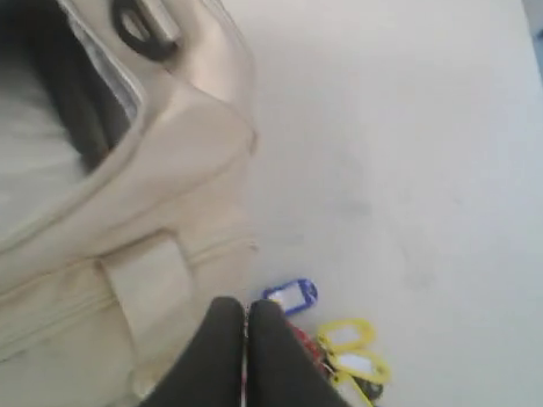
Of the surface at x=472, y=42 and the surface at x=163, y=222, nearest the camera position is the surface at x=163, y=222.
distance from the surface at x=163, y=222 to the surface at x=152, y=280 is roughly 3.1cm
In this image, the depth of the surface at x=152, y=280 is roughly 29.2cm.
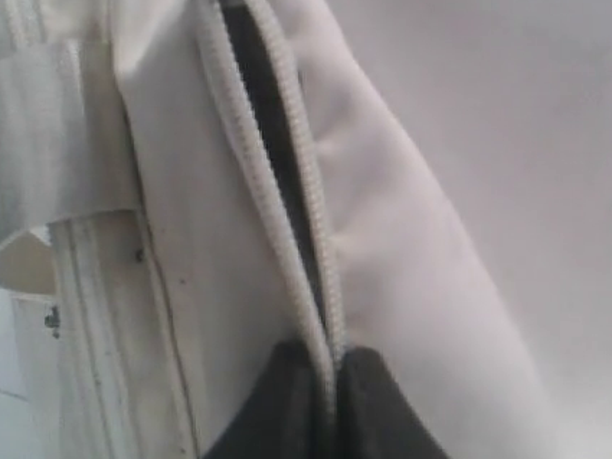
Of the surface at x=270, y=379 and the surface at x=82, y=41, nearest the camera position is the surface at x=270, y=379.
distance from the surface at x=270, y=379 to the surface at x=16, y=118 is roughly 8.6cm
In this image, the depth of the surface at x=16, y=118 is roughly 15.1cm.
